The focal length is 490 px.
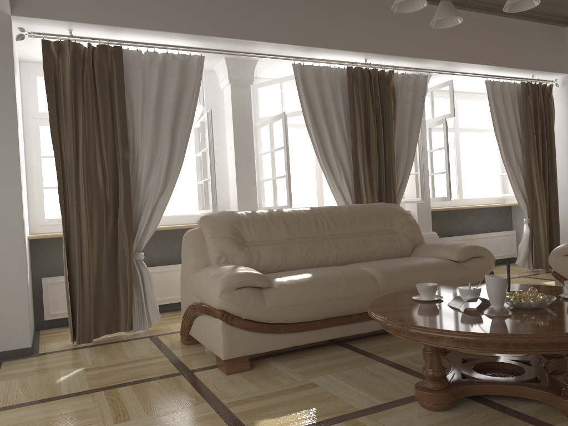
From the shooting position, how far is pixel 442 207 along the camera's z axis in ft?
20.2

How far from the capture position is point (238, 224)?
3402 millimetres

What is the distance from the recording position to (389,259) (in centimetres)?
362

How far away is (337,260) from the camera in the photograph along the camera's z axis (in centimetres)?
359

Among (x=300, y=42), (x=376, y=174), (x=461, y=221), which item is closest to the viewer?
(x=300, y=42)

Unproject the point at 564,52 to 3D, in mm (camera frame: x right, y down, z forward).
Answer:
(3321, -1898, 5815)

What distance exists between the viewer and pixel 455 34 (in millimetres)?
5065

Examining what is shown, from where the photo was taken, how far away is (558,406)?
193 centimetres

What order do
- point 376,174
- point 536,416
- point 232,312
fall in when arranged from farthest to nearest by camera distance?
point 376,174 → point 232,312 → point 536,416

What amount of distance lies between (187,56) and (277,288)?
2.21 m

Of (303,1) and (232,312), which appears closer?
(232,312)

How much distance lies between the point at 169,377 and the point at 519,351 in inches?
70.5

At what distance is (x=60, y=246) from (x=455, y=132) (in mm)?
4867

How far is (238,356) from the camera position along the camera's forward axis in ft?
8.94

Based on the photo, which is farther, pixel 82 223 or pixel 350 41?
pixel 350 41

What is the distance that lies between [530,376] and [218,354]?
1.57m

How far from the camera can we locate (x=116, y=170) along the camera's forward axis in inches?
148

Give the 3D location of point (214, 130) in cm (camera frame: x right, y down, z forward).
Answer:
(-68, -81, 486)

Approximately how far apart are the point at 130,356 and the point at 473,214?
4.76 metres

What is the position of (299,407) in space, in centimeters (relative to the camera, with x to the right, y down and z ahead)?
(7, 86, 218)

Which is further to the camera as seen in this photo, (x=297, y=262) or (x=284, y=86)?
(x=284, y=86)

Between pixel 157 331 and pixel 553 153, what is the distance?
489cm

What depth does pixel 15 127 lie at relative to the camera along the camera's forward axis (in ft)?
10.9
